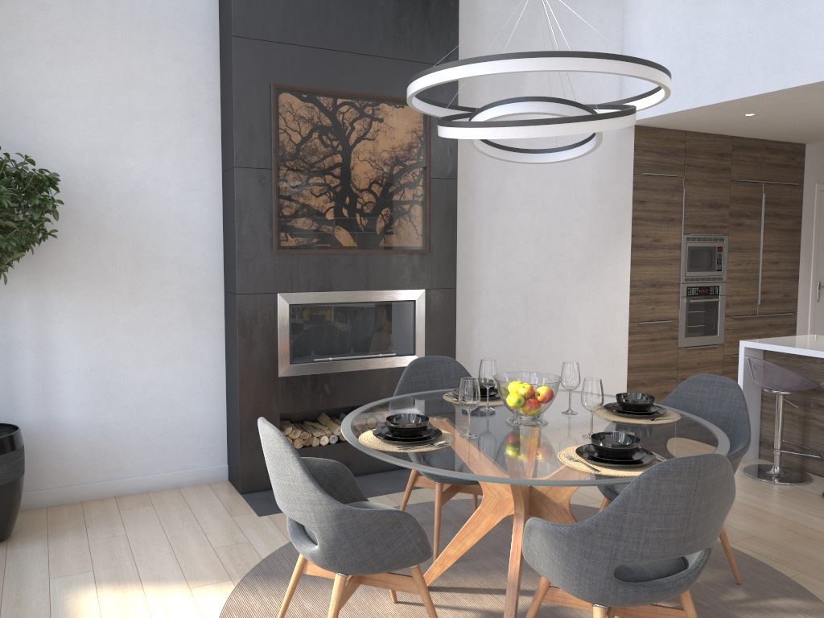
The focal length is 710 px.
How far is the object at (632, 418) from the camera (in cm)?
306.1
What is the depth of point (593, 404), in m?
2.625
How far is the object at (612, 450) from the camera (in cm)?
238.3
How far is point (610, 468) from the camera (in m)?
2.393
